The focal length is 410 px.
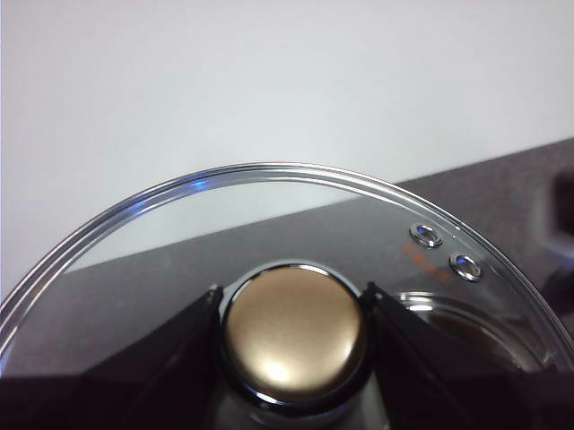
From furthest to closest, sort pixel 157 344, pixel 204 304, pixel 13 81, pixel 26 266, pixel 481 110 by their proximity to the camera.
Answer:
pixel 481 110
pixel 26 266
pixel 13 81
pixel 204 304
pixel 157 344

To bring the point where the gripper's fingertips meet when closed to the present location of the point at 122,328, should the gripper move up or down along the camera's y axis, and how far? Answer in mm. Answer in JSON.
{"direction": "down", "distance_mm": 151}

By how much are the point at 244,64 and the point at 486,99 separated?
0.53 m

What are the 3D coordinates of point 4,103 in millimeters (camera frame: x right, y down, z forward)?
(-468, -182, 660)

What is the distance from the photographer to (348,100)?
2.632 feet

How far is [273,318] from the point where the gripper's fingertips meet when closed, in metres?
0.03

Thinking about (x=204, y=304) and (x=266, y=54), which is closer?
(x=204, y=304)

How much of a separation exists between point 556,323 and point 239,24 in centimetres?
66.9

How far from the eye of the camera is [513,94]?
90.1 cm

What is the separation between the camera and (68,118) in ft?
2.27

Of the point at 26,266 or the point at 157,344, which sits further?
the point at 26,266

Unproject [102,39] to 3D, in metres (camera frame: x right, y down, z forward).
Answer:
(-0.303, -0.280, 0.650)

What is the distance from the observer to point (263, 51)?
28.24 inches

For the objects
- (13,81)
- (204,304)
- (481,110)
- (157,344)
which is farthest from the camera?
(481,110)

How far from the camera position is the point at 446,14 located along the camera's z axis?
0.77 meters

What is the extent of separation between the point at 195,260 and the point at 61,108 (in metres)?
0.34

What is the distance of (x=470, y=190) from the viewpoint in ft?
2.91

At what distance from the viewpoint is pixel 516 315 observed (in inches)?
6.77

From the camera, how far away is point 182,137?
29.62 inches

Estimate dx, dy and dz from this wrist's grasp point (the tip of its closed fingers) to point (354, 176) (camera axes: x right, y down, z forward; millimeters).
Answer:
(32, -48, 82)

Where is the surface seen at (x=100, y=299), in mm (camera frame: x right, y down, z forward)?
(-337, 147, 715)

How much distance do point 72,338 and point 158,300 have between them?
0.446ft

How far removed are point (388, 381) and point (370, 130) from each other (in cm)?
78.2

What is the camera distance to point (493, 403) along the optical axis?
64 mm

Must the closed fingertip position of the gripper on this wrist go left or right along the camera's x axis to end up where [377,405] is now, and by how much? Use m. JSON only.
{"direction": "right", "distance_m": 0.028}

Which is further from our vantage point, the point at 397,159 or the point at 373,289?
the point at 397,159

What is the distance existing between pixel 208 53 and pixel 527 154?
2.542 feet
